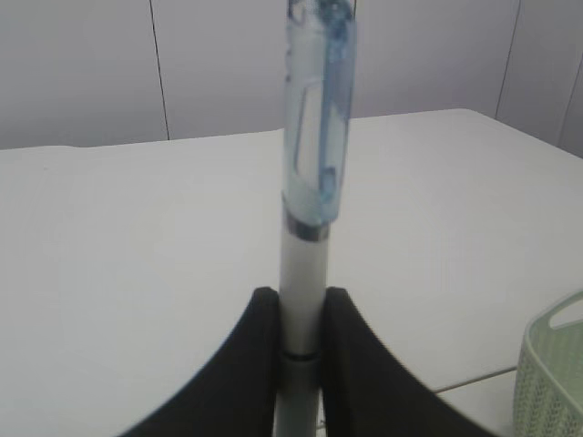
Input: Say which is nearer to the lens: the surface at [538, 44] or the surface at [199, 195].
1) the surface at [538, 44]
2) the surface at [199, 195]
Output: 2
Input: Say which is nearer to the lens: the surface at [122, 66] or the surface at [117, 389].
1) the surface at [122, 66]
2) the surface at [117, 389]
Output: 2
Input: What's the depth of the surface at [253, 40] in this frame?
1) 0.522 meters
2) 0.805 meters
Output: 2
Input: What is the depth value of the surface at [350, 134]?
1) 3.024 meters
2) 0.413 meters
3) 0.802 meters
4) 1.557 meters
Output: 3
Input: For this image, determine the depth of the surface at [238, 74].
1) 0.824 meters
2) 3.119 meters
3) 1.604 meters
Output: 1
